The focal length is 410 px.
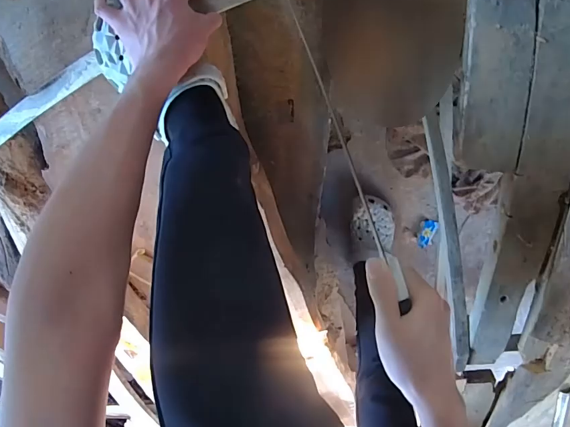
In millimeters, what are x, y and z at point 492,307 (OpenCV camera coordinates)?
(251, 109, 443)

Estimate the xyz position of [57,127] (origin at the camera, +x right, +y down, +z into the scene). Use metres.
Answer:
(-0.341, -0.141, 0.542)

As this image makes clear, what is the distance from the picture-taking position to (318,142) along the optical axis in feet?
2.43

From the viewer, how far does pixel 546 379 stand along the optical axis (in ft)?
1.23

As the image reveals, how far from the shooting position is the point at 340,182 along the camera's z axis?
105.2 centimetres

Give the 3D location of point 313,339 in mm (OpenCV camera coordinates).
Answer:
(62, 282, 886)

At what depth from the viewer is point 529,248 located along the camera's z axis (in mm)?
394

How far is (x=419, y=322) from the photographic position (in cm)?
33.5

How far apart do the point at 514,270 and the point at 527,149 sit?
0.494ft

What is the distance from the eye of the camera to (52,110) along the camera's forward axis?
51.7 centimetres

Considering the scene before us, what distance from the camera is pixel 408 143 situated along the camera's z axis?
3.239 feet

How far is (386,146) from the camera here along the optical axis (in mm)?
1006

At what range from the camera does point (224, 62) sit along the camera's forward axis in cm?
54.3

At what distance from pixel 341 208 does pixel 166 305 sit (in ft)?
2.70

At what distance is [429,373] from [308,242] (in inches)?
22.29
